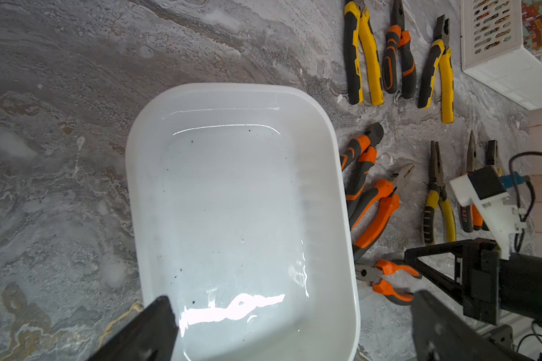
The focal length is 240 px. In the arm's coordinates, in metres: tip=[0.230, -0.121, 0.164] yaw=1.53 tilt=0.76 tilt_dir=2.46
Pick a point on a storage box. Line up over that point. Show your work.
Storage box: pixel (236, 182)
Going straight down, the gripper lands at: (213, 240)
Gap right in the picture ≈ 0.020 m
Gap up in the picture ≈ 0.050 m
Picture right, in the arm's axes = (cos(yaw), sin(yaw)) = (cos(1.53), sin(1.53)) = (0.041, 0.999)
Picture up, in the arm's axes = (-sin(yaw), cos(yaw)) = (-0.999, 0.041)
Move = gap right * picture right + gap up * picture up = 0.020 * (0.041, 0.999) + 0.050 * (-0.999, 0.041) = (-0.049, 0.022) m
Goal = tip + move = (0.230, -0.121) + (-0.049, 0.022) = (0.181, -0.099) m
Length of the move = sqrt((-0.049)^2 + 0.022^2) = 0.054 m
Already lined up (within 0.02 m)? 0.054 >= 0.02, so no
